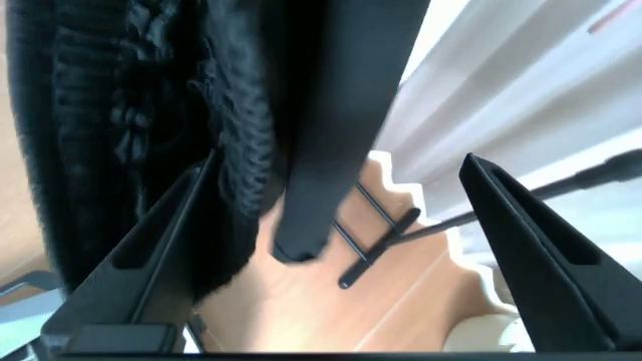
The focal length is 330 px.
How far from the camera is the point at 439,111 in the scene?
2.931 feet

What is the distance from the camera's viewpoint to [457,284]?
3.712 feet

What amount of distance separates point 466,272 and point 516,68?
0.755m

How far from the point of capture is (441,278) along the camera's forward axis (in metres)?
1.123

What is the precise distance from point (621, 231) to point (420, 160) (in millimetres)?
542

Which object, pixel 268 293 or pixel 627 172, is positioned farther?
pixel 268 293

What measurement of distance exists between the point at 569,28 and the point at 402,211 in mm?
716

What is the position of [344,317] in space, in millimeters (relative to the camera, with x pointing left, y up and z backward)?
(-82, -433, -1011)

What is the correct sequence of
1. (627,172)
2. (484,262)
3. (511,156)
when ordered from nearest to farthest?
(627,172), (511,156), (484,262)

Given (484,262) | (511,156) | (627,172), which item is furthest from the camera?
(484,262)

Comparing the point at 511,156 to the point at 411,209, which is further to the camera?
the point at 411,209

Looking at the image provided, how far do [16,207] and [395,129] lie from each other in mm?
1132

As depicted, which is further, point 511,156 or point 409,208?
point 409,208

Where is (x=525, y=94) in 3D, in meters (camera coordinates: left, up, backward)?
(-0.438, 0.179, -0.679)

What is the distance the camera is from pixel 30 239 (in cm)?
87.1

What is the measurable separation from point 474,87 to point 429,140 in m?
0.262

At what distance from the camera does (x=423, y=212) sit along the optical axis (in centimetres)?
117.0

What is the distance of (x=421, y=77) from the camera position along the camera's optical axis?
0.854 metres

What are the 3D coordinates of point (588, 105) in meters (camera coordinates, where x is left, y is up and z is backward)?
(-0.515, 0.140, -0.609)

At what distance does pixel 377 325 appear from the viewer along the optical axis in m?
1.028

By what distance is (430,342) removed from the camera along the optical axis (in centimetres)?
105.5

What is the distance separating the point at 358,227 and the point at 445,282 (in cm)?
36.8

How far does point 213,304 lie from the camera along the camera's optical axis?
93.1cm
